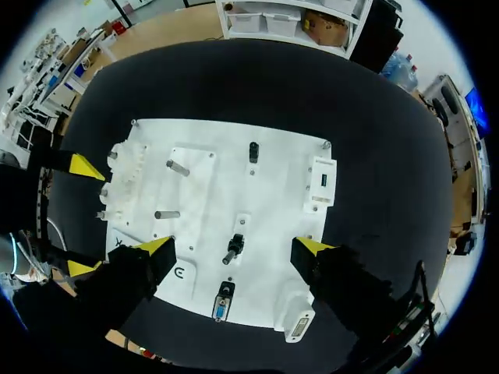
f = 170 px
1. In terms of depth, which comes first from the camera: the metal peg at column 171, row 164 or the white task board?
the metal peg
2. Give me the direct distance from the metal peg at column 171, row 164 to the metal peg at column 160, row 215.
50 mm
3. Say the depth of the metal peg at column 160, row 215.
139 mm
